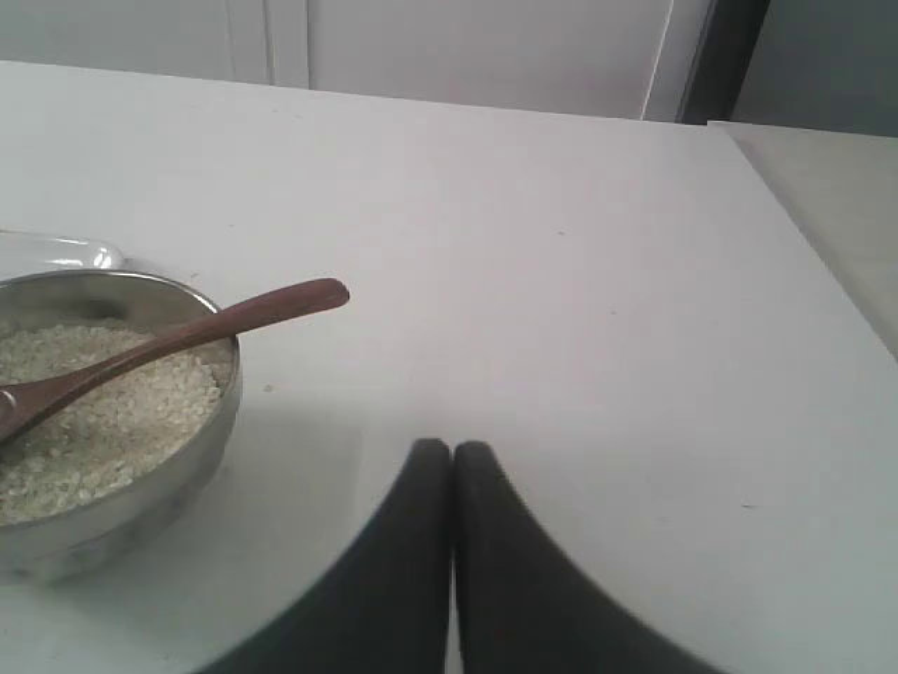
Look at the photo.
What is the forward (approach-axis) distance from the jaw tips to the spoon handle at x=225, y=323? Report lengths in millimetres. About 167 millimetres
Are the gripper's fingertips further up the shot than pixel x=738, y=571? Yes
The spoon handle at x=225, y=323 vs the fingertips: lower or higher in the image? Higher
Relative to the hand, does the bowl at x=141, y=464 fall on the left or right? Left
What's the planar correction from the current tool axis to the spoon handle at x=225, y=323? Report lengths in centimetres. 9.0 centimetres to the left and 3.6 centimetres down
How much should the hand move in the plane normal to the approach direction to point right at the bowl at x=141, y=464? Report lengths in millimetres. 113 millimetres to the left and 76 millimetres down
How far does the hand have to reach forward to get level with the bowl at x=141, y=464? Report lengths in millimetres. About 125 millimetres
